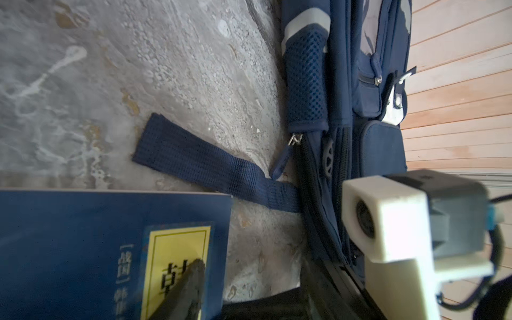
<question>How far away along the pointing direction is the padded strap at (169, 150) from the gripper fingertips (inches)? Roughly is fine. Digits only.</question>
<answer>1</answer>
<question>Wrist camera view: which way, up or down, to aim the gripper at the padded strap?</question>
<answer>up</answer>
<question>What lateral offset separates the blue book from the gripper's fingertips (inches)? Roughly is fine.</question>
<answer>2 to the left</answer>
